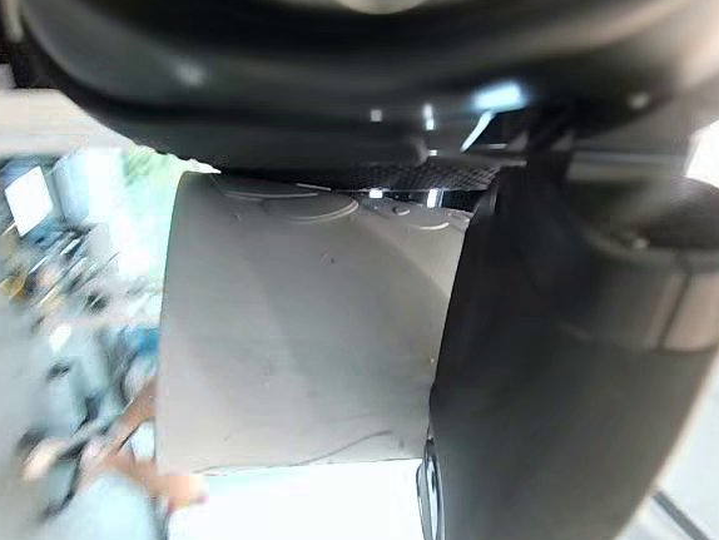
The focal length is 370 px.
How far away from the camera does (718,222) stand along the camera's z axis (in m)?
0.04

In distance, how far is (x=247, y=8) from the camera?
0.143 ft

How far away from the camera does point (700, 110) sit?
45mm

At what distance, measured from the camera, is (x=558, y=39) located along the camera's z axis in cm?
4.3

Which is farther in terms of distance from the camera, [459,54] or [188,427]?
[188,427]

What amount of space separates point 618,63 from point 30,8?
6.8 centimetres

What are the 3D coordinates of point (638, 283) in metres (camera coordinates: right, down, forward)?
(0.031, 0.002, 0.040)

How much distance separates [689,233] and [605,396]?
21 mm

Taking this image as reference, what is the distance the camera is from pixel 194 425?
6.7 cm

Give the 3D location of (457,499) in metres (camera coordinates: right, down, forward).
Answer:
(0.017, 0.039, 0.061)

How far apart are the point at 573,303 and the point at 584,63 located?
28mm

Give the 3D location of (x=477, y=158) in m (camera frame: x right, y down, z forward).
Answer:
(0.028, -0.026, 0.089)

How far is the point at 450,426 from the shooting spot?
61 mm

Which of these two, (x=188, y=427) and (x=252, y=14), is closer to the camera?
(x=252, y=14)

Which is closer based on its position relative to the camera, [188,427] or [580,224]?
[580,224]

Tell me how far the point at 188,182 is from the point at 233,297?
31 mm

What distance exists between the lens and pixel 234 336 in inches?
2.69

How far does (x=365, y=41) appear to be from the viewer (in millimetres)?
46

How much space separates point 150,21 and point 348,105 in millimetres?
24

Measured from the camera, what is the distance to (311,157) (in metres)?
0.07

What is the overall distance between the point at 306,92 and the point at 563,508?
6.7cm
